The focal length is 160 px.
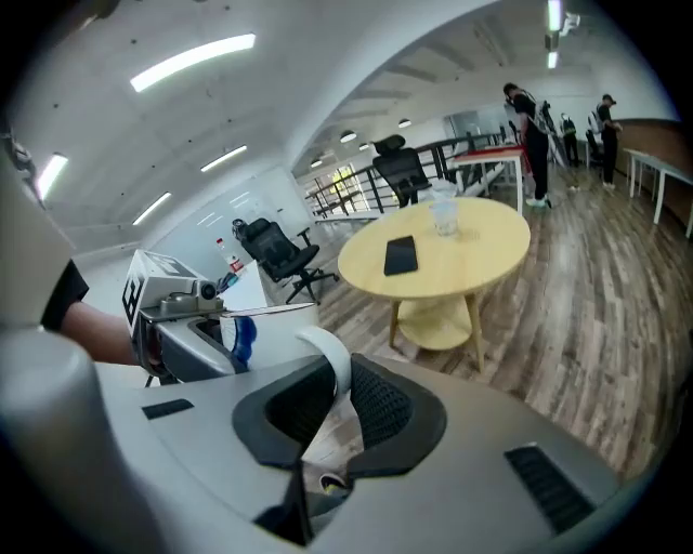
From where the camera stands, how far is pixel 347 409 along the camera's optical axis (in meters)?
0.765

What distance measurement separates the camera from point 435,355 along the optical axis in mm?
779

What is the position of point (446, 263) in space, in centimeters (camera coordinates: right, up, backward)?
(21.9, 2.1, -31.3)

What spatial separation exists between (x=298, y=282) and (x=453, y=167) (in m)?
2.372

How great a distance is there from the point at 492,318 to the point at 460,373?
430mm

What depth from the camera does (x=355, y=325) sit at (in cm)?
123.8

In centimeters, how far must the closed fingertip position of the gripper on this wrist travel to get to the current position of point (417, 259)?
33.1

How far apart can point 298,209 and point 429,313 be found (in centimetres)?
562.3

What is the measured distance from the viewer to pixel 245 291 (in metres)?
0.598

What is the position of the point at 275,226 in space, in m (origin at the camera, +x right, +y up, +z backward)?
(-0.882, 0.610, -2.006)

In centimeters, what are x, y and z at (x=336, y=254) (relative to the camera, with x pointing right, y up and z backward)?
(-11.4, 30.3, -265.2)

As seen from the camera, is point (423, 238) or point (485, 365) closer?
point (423, 238)

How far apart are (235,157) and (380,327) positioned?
6.214 metres

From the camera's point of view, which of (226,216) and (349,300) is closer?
(349,300)

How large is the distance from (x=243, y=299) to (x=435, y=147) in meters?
2.349

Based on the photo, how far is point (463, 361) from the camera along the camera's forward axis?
2.218ft

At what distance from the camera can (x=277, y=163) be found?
4675mm

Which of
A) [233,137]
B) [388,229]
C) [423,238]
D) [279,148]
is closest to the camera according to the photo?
[423,238]

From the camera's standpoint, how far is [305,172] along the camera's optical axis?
5.313 m

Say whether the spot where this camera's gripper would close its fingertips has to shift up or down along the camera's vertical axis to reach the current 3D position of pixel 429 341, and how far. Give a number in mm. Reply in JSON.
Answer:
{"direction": "down", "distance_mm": 235}

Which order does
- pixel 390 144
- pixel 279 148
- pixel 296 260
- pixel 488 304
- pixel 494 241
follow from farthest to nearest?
pixel 279 148 > pixel 296 260 > pixel 390 144 > pixel 488 304 > pixel 494 241

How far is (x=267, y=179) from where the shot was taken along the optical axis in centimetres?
468.1

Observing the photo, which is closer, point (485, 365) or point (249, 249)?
point (485, 365)

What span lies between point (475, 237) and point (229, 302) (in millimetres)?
852

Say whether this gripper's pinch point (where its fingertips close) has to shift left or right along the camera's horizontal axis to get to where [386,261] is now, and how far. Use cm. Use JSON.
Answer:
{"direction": "right", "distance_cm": 11.6}

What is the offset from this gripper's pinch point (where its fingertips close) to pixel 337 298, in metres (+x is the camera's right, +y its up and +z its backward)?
(-0.052, -0.195, -1.517)

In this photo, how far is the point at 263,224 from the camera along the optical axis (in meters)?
1.917
